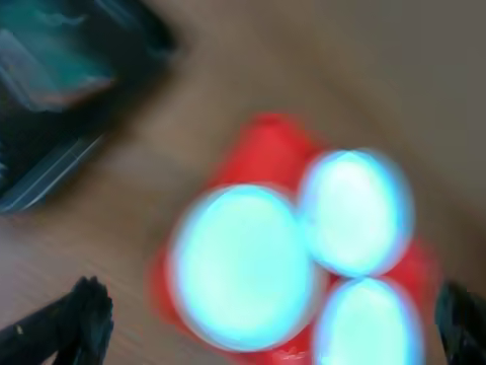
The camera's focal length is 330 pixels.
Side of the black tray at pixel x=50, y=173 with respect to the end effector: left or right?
Left.
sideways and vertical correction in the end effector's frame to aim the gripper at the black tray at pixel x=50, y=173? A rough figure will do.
0.20 meters to the left, 0.05 meters down.
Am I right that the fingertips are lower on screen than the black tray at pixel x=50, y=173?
Yes.
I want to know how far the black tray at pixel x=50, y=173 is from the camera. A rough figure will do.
0.29 meters.
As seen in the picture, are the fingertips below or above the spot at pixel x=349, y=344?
Above.
